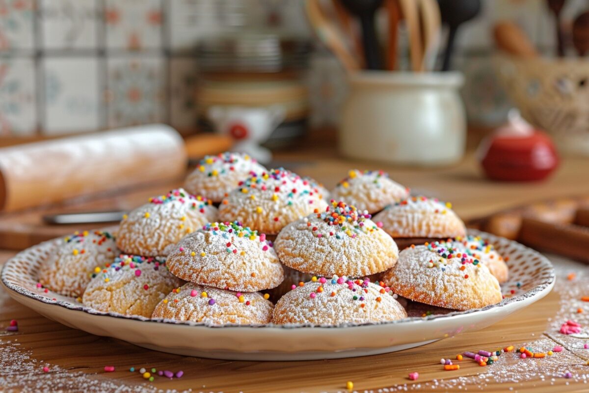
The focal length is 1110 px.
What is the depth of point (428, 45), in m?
1.025
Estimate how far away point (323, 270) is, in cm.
66.2
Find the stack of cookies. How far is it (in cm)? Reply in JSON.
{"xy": [289, 269], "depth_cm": 68.6}
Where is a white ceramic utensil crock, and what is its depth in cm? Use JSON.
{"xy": [404, 118], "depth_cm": 105.3}
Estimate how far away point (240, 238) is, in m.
0.669
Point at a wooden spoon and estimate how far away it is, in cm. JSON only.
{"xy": [513, 40], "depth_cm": 111.9}
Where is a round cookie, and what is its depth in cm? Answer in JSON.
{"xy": [337, 303], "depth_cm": 64.5}
